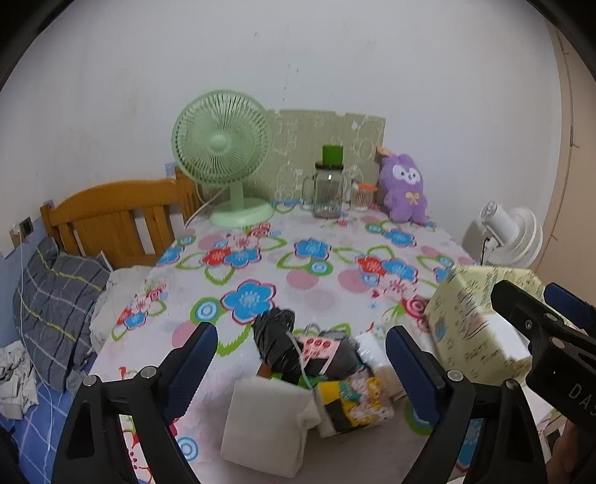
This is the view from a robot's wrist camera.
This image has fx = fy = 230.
Give me the range from the camera to the cartoon-print pack near (364, 403). Answer in cm. No need to be exact. Number only.
Answer: 17
What is the depth value of the purple plush rabbit near (405, 192) in cm? No need to be exact. Number only.
Answer: 57
depth of the green desk fan near (224, 164)
Answer in cm. No need to be exact. Number only.
Answer: 44
Camera distance of the small jar near (361, 196) in cm? No need to be exact. Number only.
Answer: 63
What is the distance between the camera and the flowered table near (298, 269) in cm? No need to be exact. Number only.
Answer: 40
I wonder if the wooden headboard near (113, 220) is further away from the camera than the spot at (225, 261). Reply YES or NO.
Answer: YES
Would you say the spot at (115, 333) lies more than 40 cm from where the camera is? Reply YES or NO.
Answer: NO
Now determine: the spot at (233, 297) or the spot at (352, 254), which is farther from the camera?
Answer: spot at (352, 254)
